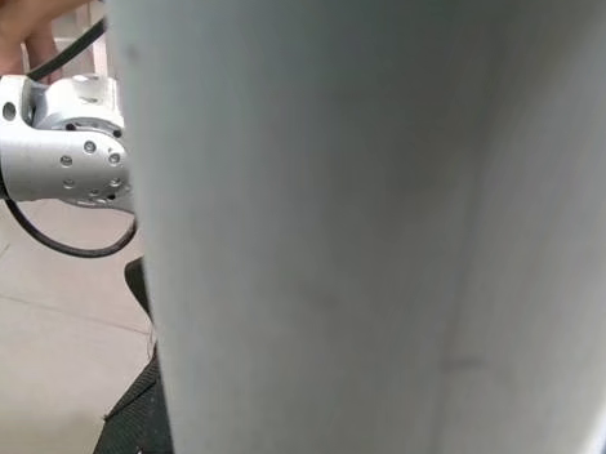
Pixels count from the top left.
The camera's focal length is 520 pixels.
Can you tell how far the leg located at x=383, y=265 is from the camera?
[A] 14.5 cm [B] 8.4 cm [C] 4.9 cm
[C]
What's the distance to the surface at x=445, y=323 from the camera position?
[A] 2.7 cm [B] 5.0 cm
[B]
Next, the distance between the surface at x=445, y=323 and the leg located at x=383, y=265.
0.8 cm
